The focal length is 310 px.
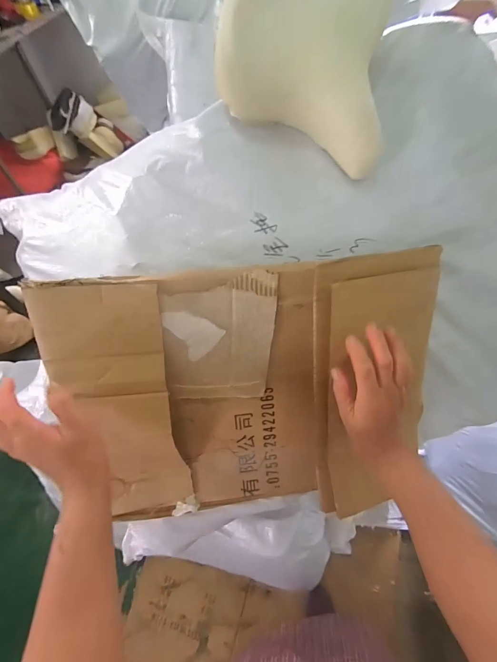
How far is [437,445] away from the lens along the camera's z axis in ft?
3.370

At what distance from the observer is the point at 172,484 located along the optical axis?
47.4 cm

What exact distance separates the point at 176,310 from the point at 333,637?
116.3 cm

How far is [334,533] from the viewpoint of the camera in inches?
27.58

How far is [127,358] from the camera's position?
1.321 ft

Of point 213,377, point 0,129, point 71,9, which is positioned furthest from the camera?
point 0,129

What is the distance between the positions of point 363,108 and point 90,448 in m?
0.506

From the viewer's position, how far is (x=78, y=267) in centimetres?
47.8

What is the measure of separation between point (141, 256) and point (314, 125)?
0.300 meters

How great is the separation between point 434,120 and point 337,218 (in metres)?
0.181

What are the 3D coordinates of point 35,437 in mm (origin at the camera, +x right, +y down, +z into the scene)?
(-213, 107, 311)

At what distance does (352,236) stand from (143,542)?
1.923 ft

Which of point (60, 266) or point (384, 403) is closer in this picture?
point (384, 403)

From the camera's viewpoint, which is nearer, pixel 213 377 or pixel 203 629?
pixel 213 377

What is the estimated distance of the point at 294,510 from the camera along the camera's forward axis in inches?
23.70

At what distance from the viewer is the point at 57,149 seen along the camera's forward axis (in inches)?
77.21

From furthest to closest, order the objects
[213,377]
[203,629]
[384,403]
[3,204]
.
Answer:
[203,629] → [3,204] → [213,377] → [384,403]

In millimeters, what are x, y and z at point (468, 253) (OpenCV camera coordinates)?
(317, -111, 448)

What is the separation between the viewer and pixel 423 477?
0.342 metres

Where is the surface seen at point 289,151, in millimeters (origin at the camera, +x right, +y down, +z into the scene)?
(60, -260, 451)

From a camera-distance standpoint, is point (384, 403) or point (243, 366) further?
point (243, 366)

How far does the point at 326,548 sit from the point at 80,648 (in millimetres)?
575

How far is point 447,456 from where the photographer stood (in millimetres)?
1001
